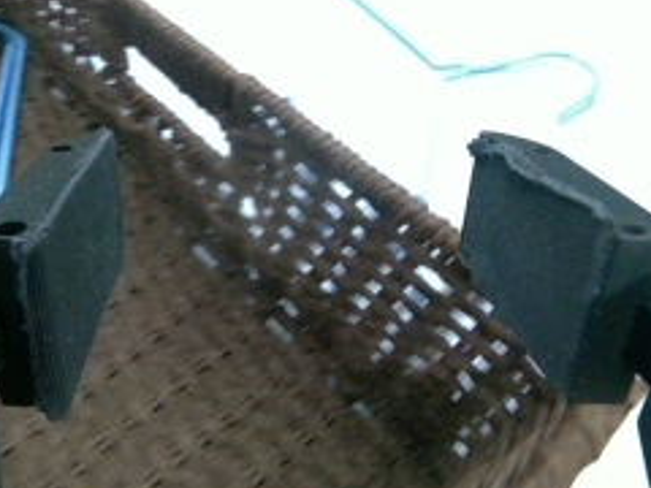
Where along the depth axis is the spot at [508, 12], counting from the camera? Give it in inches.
17.4

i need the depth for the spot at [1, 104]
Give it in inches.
12.4

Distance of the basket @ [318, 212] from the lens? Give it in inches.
8.1

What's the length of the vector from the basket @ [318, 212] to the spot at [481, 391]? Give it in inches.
3.0

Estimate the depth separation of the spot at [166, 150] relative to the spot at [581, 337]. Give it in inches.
6.7

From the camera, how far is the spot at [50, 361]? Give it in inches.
3.1

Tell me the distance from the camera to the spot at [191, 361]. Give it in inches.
10.0

